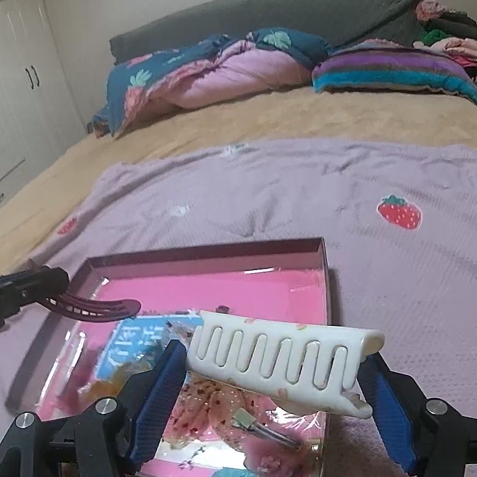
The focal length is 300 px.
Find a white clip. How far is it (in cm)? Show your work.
Location: (279, 355)
Opposite edges: (279, 401), (288, 322)
Size in the image = sqrt((288 - 279)^2 + (401 - 322)^2) = 80 px
True size: about 2.7 cm
Distance = focal length * true size / size in the image = 300 * 2.7 / 80 = 10.1 cm
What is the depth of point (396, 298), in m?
0.257
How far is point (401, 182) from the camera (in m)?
0.396
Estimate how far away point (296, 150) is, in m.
0.524
